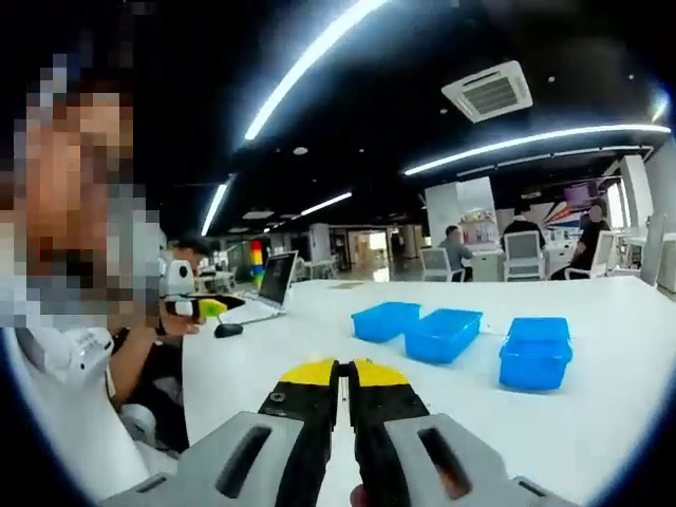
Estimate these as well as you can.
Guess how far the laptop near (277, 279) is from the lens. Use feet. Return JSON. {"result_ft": 3.2}
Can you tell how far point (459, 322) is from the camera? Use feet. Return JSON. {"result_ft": 1.5}
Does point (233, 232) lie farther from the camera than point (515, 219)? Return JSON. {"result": true}
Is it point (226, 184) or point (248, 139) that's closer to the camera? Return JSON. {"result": "point (248, 139)"}
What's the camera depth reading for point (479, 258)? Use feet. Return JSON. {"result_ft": 8.9}
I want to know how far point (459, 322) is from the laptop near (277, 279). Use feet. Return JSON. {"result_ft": 2.5}
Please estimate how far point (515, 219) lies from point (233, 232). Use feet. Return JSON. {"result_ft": 19.3}
